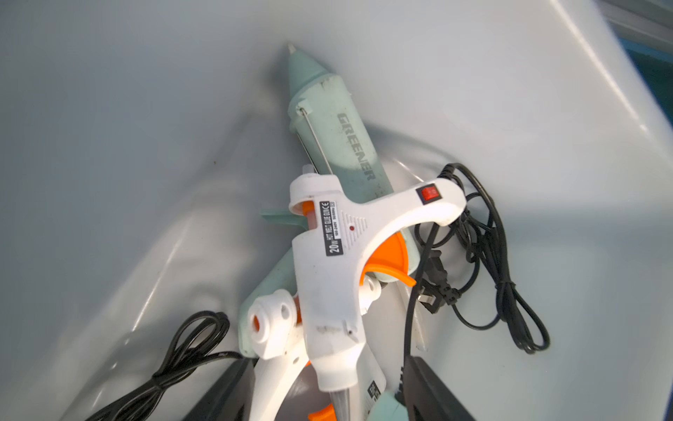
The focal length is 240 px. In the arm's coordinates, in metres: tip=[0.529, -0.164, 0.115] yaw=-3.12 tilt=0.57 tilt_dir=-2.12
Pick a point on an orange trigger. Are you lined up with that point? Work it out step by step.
Orange trigger: at (388, 257)
Going straight down, the gripper lands at: (318, 337)
Offset right in the picture: about 0.047 m
Offset up in the picture: about 0.033 m
Picture right, in the arm's axes = (cos(yaw), sin(yaw)) = (cos(-3.12), sin(-3.12)) = (-1.000, -0.022)
Picture up, in the arm's axes = (-sin(yaw), cos(yaw)) = (0.022, -1.000)
Move = offset right * picture right + offset up * picture up = 0.047 * (-1.000, -0.022) + 0.033 * (0.022, -1.000) = (-0.046, -0.034) m
Goal = tip + move = (0.529, -0.164) + (-0.046, -0.034) = (0.483, -0.198) m
Length of the move = sqrt((-0.046)^2 + (-0.034)^2) = 0.057 m
Lined up (within 0.02 m)? 0.057 >= 0.02, so no
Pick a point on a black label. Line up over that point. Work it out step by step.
Black label: at (332, 228)
Going straight down, the gripper lands at: (318, 337)
Offset right in the picture: about 0.012 m
Offset up in the picture: about 0.050 m
Picture right, in the arm's axes = (cos(yaw), sin(yaw)) = (cos(-3.12), sin(-3.12)) = (-1.000, -0.022)
Picture up, in the arm's axes = (-sin(yaw), cos(yaw)) = (0.022, -1.000)
Move = offset right * picture right + offset up * picture up = 0.012 * (-1.000, -0.022) + 0.050 * (0.022, -1.000) = (-0.011, -0.050) m
Goal = tip + move = (0.529, -0.164) + (-0.011, -0.050) = (0.518, -0.214) m
Length of the move = sqrt((-0.011)^2 + (-0.050)^2) = 0.051 m
Lined up before moving (within 0.02 m)? 0.051 >= 0.02, so no
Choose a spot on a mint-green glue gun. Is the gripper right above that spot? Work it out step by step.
Mint-green glue gun: at (338, 138)
Going straight down, the gripper lands at: (318, 337)
Offset right in the picture: about 0.020 m
Offset up in the picture: about 0.102 m
Picture right, in the arm's axes = (cos(yaw), sin(yaw)) = (cos(-3.12), sin(-3.12)) = (-1.000, -0.022)
Picture up, in the arm's axes = (-sin(yaw), cos(yaw)) = (0.022, -1.000)
Move = offset right * picture right + offset up * picture up = 0.020 * (-1.000, -0.022) + 0.102 * (0.022, -1.000) = (-0.018, -0.102) m
Goal = tip + move = (0.529, -0.164) + (-0.018, -0.102) = (0.511, -0.266) m
Length of the move = sqrt((-0.018)^2 + (-0.102)^2) = 0.104 m
Lined up (within 0.02 m)? 0.104 >= 0.02, so no
